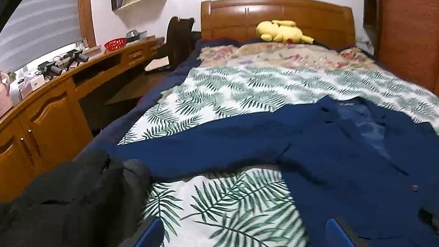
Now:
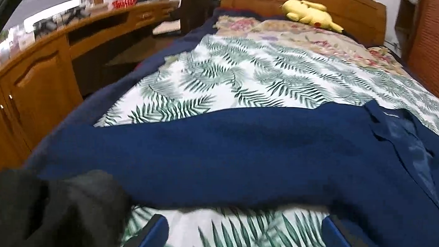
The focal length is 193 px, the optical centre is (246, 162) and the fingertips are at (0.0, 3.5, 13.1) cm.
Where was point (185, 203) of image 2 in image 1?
[186, 175]
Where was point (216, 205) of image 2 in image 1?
[205, 173]
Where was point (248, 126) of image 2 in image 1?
[222, 128]
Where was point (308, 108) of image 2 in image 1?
[268, 112]
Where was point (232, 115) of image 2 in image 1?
[212, 124]
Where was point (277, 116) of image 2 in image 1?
[242, 120]
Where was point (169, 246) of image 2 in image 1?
[177, 200]
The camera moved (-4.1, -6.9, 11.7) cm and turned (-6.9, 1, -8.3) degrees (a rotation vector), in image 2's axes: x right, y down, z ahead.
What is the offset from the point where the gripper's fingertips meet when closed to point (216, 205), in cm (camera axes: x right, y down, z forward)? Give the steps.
In image 1: (205, 173)
Lens distortion: small
Without the rotation = (205, 173) rotated by (6.9, -1, 8.3) degrees = (202, 143)
Shift in y = 143 − 205 = -62 px
Pixels from centre = 143 − 162 = -19 px
Depth = (focal length × move down − pixels from centre × move ahead) ÷ shift = (193 × (-6.9) − (-19) × 11.7) ÷ (-62) = (-1331.7 − (-222.3)) ÷ (-62) = -1109.4 ÷ (-62) = 17.9 cm
Right of the camera = (x − centre x) × depth ÷ focal length = (216 − 246) × 17.9 ÷ 193 = -2.8 cm
Down from the camera = (y − centre y) × depth ÷ focal length = (205 − 162) × 17.9 ÷ 193 = 4.0 cm
Offset = (right, down, depth) − fingertips = (-2.8, 4.0, 17.9) − (0.0, 3.5, 13.1) = (-2.8, 0.5, 4.8) cm
Would the fingertips close on that exact spot? no
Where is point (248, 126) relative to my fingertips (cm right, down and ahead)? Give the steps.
In image 1: (222, 128)
Lens distortion: small
Without the rotation = (222, 128) rotated by (6.9, -1, 8.3) degrees = (225, 100)
Shift in y = 100 − 126 = -26 px
Pixels from centre = 100 − 162 = -62 px
Depth = (focal length × move down − pixels from centre × move ahead) ÷ shift = (193 × (-6.9) − (-62) × 11.7) ÷ (-26) = (-1331.7 − (-725.4)) ÷ (-26) = -606.3 ÷ (-26) = 23.3 cm
Right of the camera = (x − centre x) × depth ÷ focal length = (248 − 246) × 23.3 ÷ 193 = 0.2 cm
Down from the camera = (y − centre y) × depth ÷ focal length = (126 − 162) × 23.3 ÷ 193 = -4.3 cm
Offset = (right, down, depth) − fingertips = (0.2, -4.3, 23.3) − (0.0, 3.5, 13.1) = (0.2, -7.8, 10.2) cm
Would the fingertips close on that exact spot? no
